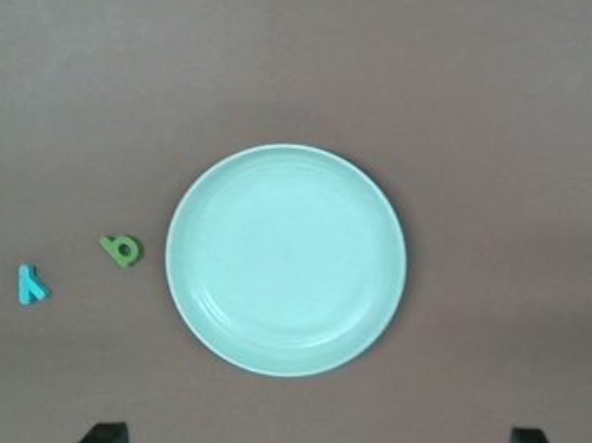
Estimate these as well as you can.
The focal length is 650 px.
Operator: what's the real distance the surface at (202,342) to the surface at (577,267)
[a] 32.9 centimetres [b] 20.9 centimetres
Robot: a
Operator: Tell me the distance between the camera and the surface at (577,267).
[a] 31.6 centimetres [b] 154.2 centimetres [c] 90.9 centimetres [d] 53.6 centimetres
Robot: d
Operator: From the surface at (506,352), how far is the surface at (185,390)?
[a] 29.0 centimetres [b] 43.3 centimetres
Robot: a
